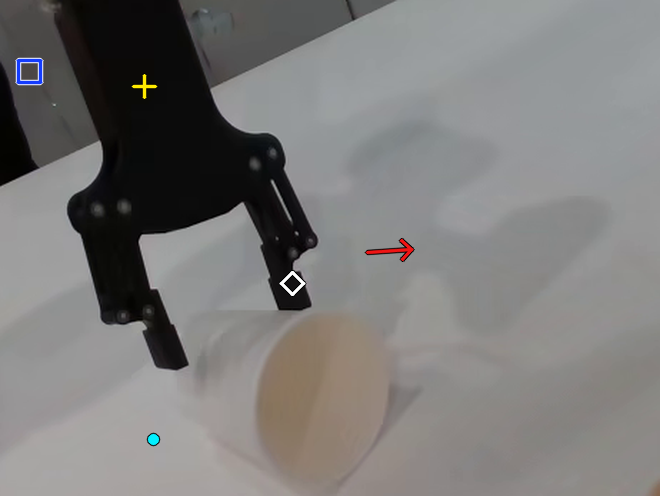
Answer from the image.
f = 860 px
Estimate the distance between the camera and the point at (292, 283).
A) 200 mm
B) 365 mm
B
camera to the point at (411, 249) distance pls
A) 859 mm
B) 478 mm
B
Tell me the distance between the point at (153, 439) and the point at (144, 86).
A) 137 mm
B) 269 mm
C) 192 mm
C
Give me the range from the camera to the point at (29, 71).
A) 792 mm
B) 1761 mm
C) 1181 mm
B
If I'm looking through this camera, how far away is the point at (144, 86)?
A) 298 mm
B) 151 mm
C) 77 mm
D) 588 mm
A
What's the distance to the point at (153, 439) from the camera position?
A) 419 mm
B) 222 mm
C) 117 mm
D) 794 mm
A
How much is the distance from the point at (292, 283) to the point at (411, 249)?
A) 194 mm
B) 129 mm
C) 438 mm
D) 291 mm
B
